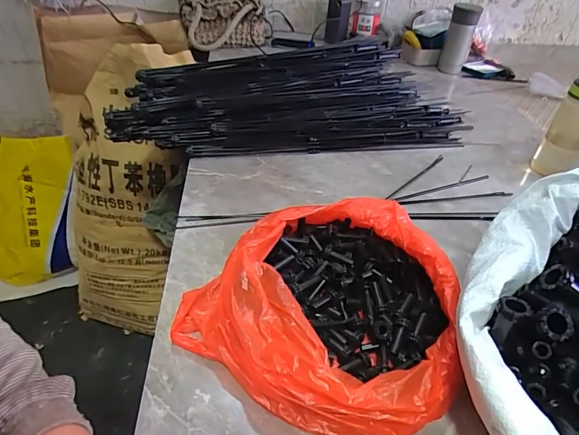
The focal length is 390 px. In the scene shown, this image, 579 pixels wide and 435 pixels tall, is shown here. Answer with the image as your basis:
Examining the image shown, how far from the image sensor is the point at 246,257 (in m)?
0.404

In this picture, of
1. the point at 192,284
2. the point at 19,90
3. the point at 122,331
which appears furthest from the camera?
the point at 19,90

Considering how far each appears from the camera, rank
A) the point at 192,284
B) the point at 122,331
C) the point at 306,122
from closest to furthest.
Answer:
the point at 192,284, the point at 306,122, the point at 122,331

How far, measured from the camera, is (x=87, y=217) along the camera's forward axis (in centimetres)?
111.9

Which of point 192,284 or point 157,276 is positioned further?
point 157,276

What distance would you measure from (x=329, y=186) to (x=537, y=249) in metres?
0.345

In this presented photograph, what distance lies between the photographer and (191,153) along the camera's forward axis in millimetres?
686

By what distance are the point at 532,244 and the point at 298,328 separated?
22.8 centimetres

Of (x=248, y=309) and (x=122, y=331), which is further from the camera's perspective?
(x=122, y=331)

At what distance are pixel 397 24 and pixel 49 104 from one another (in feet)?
4.360

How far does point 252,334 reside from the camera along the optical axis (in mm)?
350

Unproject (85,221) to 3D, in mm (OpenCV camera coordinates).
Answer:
(-586, 11, 1134)

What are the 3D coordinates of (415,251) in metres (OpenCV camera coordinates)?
(0.146, 0.039, 0.445)

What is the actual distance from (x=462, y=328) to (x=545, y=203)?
14.5 centimetres

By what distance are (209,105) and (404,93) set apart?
1.445ft

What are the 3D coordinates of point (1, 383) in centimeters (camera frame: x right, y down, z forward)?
(-22.3, 12.9, 30.9)

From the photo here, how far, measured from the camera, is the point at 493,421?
27.4cm

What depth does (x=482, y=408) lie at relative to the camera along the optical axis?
0.284 m

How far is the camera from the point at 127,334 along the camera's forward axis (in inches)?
52.88

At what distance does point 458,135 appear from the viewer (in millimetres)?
816

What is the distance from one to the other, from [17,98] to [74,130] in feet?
0.719

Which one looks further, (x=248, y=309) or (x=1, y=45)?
(x=1, y=45)

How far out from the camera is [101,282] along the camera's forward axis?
1.201 meters
